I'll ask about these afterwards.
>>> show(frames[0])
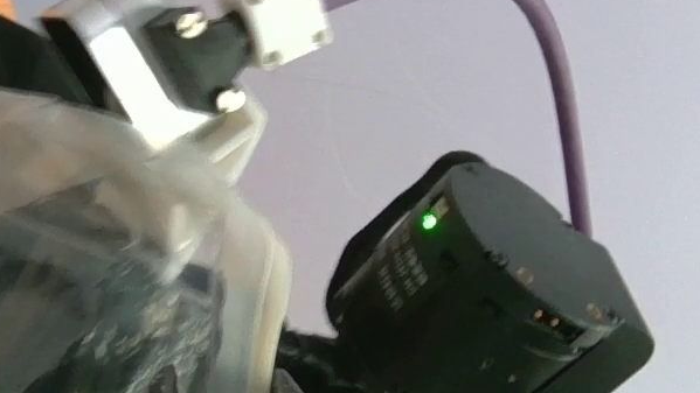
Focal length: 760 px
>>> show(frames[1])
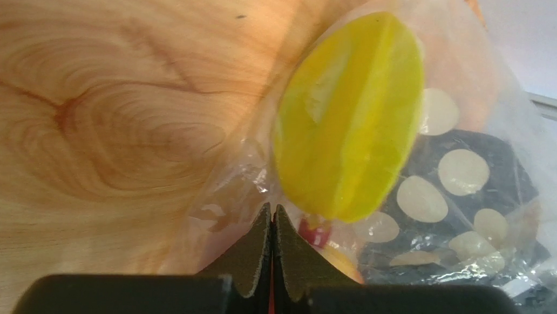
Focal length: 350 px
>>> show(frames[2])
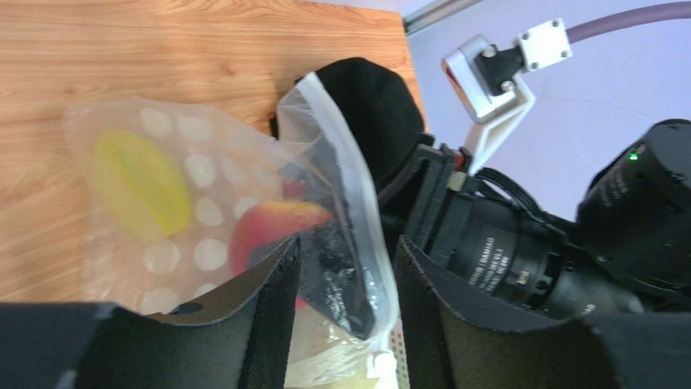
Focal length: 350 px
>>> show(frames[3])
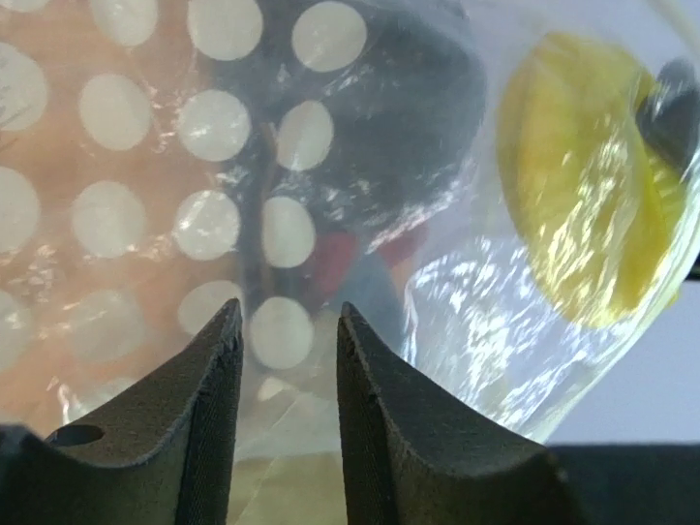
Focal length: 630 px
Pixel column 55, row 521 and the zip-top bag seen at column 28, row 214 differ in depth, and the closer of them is pixel column 55, row 521.
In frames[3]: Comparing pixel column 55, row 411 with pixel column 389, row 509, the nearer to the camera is pixel column 389, row 509.
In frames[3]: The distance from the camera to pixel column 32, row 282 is 23.4 cm.
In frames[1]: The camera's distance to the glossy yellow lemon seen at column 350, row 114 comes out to 13.5 cm.
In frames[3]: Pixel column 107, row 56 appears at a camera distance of 26.1 cm.
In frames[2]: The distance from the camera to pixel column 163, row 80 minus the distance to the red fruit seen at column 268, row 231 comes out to 13.5 cm.
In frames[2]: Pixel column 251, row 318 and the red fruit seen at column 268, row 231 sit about 12.8 cm from each other.
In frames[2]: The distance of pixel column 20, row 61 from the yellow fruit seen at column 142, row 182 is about 12.0 cm.
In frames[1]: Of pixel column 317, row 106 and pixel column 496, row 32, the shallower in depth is pixel column 317, row 106.
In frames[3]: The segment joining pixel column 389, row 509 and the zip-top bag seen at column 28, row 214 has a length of 20.9 cm.
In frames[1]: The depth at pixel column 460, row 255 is 21.6 cm.
